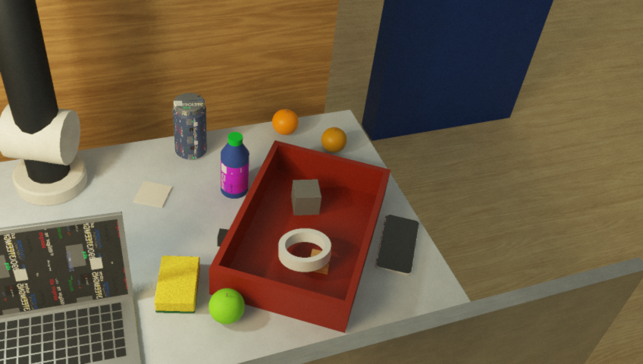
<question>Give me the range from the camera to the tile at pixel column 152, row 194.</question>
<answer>approx. 1.42 m</answer>
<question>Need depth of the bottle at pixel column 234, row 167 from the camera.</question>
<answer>approx. 1.38 m</answer>
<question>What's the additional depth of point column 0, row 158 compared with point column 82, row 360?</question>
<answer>approx. 0.53 m</answer>
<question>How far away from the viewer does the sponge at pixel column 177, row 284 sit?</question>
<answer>approx. 1.22 m</answer>
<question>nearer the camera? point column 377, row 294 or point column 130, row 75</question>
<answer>point column 377, row 294</answer>
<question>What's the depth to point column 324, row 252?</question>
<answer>approx. 1.28 m</answer>
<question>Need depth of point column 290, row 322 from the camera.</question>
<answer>approx. 1.23 m</answer>
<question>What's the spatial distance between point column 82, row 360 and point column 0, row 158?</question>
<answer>approx. 0.75 m</answer>
